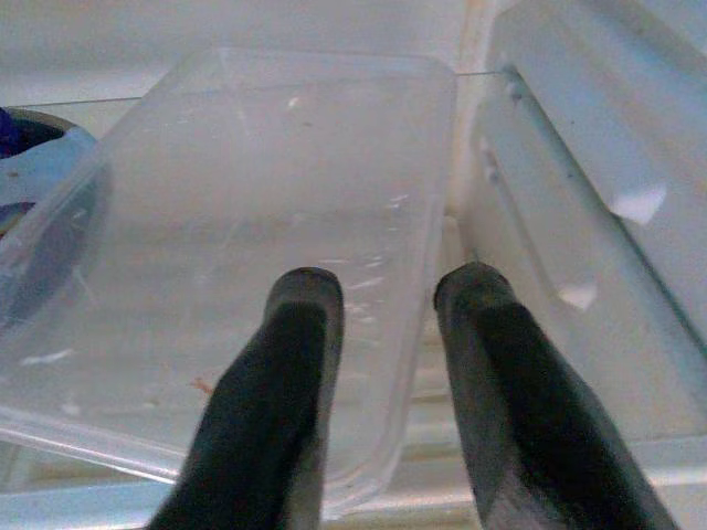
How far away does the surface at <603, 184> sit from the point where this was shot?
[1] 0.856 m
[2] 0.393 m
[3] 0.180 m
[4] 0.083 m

3

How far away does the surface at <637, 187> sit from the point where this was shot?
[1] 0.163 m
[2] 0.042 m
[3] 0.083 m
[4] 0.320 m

1

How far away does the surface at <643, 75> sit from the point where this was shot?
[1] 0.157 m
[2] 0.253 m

1

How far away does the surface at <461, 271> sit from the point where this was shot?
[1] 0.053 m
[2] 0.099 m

2

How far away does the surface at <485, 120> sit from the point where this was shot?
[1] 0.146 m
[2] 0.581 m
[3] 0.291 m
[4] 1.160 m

3

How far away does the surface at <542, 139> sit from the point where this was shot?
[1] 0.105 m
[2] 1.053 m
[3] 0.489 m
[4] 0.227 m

4

